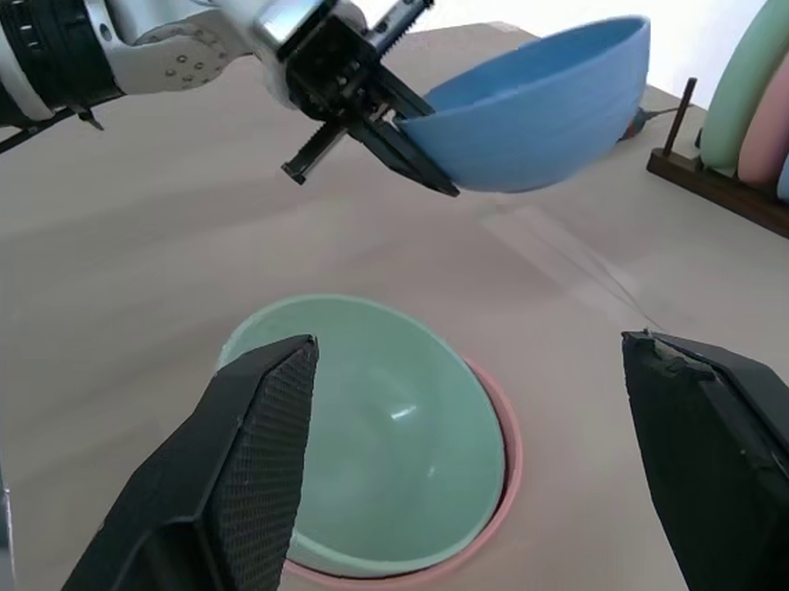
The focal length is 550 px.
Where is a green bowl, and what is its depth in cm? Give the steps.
Pixel: (388, 446)
Edge pixels: (331, 296), (432, 581)
Span in the image = sqrt((432 - 331)^2 + (581 - 296)^2) = 302 px
Real span ≈ 13.9 cm
Distance = focal length * real span / span in the image = 550 * 13.9 / 302 = 25.3 cm
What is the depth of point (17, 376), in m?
0.316
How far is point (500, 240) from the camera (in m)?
0.457
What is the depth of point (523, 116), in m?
0.237
